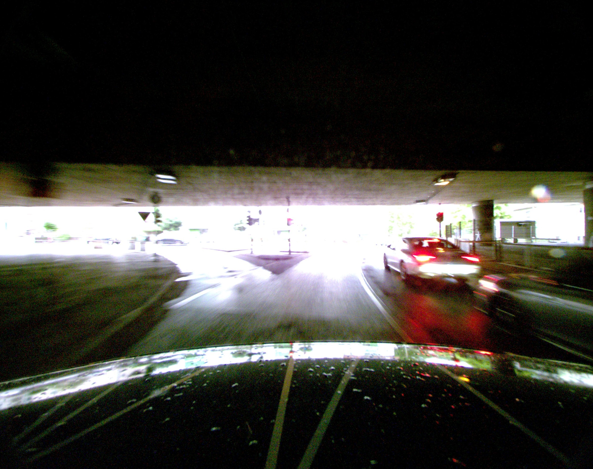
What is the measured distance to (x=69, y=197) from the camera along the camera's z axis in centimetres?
1345

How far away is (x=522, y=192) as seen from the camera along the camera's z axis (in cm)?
1625

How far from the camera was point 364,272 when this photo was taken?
8716 mm

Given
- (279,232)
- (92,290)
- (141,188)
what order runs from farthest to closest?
1. (279,232)
2. (141,188)
3. (92,290)

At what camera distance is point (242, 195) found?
46.5 ft

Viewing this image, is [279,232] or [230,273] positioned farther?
[279,232]

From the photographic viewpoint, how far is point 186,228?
134ft

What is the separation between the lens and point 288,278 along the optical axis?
7965mm

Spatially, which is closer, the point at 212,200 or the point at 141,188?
the point at 141,188

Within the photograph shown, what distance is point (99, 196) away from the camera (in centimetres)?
1336

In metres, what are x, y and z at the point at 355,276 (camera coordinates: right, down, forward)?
(2.21, 1.51, 8.00)

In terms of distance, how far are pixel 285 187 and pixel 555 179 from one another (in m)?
16.0

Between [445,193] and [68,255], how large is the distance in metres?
28.9

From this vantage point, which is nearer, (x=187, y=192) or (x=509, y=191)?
(x=187, y=192)

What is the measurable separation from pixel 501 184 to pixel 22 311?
2127 cm

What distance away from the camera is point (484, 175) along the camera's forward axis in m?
11.0

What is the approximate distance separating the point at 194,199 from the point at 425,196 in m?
17.9

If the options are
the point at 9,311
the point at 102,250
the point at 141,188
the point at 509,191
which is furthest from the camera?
the point at 102,250

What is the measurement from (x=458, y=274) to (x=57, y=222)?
172ft

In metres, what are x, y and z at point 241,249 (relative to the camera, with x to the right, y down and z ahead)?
(-5.25, 1.20, 19.52)

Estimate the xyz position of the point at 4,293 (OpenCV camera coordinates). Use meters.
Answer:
(-8.30, 1.58, 5.89)

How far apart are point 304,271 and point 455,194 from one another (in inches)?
588

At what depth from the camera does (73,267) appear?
10.2 m
